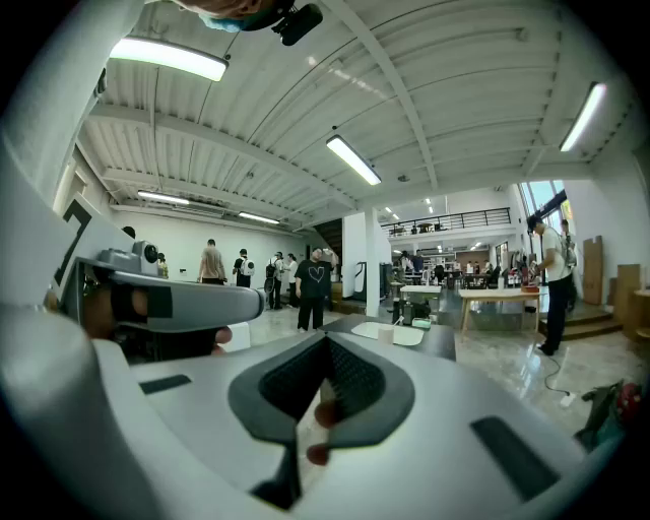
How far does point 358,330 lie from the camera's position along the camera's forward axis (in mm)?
903

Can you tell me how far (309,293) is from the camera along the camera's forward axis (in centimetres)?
212.5

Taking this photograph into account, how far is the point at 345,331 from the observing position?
2.917 feet

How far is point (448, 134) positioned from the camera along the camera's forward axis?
3.721 ft
